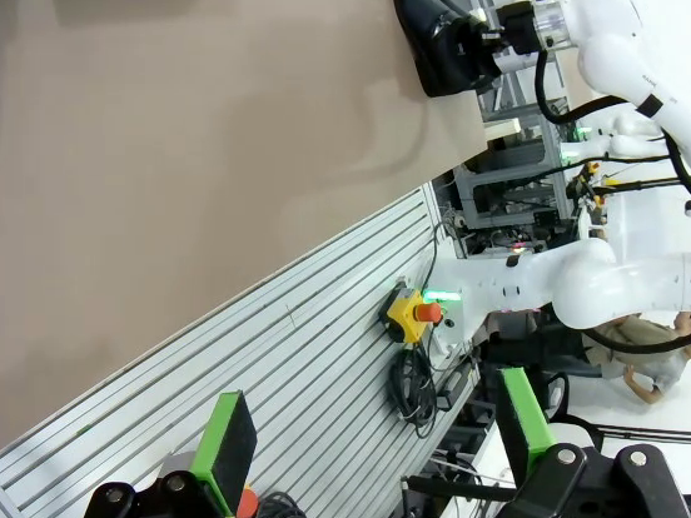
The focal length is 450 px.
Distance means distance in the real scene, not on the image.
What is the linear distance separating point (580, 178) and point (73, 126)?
8.590 feet

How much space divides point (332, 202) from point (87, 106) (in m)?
0.32

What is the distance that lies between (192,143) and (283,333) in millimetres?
346

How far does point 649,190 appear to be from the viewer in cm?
243.8

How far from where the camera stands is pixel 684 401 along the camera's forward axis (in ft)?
7.99

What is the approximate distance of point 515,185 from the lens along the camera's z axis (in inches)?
103.24

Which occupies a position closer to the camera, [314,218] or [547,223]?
[314,218]

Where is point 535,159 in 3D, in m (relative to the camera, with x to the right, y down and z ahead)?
(1.091, -0.579, 2.439)

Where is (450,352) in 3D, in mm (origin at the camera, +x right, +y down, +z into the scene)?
(237, 212, 1005)

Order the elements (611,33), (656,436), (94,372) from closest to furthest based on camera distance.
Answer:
(94,372) < (611,33) < (656,436)

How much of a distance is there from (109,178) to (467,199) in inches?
101.12

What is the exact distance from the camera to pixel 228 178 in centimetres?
44.2

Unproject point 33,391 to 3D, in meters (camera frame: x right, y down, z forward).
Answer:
(-0.238, 0.099, 0.279)

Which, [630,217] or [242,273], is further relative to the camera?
[630,217]

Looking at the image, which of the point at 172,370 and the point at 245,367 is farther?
the point at 245,367

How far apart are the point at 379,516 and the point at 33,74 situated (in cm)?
91.6

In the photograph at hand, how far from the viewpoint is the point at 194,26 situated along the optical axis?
40.8cm

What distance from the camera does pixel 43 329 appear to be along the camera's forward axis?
0.957 ft

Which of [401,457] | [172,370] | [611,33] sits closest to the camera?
[172,370]

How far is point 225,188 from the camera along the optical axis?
43.9cm

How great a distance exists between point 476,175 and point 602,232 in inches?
33.02

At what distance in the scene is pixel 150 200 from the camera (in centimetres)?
37.4

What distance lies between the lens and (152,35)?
370 mm
